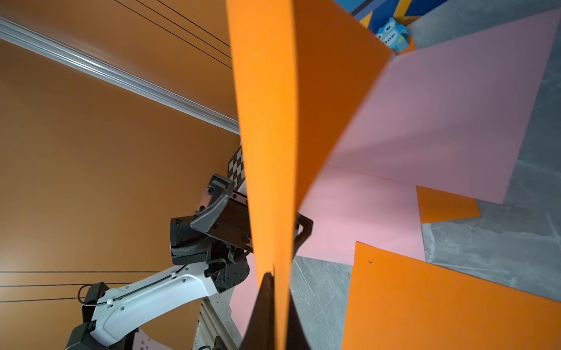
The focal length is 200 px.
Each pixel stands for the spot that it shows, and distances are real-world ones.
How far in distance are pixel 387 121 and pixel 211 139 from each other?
738 millimetres

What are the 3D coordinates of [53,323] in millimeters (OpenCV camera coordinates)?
(-670, 432, 595)

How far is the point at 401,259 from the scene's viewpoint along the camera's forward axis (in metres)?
0.278

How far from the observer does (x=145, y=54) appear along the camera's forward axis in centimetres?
60.1

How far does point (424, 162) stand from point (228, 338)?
0.679 m

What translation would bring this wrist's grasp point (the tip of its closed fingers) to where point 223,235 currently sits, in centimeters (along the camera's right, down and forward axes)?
(-6.2, 2.2, 14.2)

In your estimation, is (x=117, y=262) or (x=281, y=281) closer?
(x=281, y=281)

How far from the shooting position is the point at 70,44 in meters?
0.615

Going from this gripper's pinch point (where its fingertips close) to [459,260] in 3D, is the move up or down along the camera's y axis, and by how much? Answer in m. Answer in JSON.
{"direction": "down", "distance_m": 0.047}

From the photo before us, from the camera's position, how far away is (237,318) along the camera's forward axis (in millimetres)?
583

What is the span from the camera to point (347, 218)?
36.3cm

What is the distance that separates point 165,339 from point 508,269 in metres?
0.994

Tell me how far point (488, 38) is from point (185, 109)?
0.877m

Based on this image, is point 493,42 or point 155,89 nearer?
point 493,42

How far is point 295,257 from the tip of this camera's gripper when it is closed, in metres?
0.382

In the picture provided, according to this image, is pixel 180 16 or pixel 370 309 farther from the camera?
pixel 180 16

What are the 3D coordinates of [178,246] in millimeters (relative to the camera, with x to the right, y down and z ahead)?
(-143, 105, 292)

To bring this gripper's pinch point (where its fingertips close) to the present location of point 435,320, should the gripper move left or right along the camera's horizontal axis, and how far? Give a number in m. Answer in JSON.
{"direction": "right", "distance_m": 0.191}

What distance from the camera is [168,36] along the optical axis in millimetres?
515

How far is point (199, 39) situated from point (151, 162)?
0.479 meters

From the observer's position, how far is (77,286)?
2.067ft

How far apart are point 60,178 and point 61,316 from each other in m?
0.397

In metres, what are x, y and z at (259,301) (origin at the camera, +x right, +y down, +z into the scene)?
(-0.006, 0.046, 0.074)

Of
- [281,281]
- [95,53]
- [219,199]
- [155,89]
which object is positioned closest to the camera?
[281,281]

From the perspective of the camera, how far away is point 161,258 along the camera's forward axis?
75.9 cm

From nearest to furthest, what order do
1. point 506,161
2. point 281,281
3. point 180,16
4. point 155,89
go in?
point 281,281 < point 506,161 < point 180,16 < point 155,89

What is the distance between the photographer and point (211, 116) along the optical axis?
2.890 feet
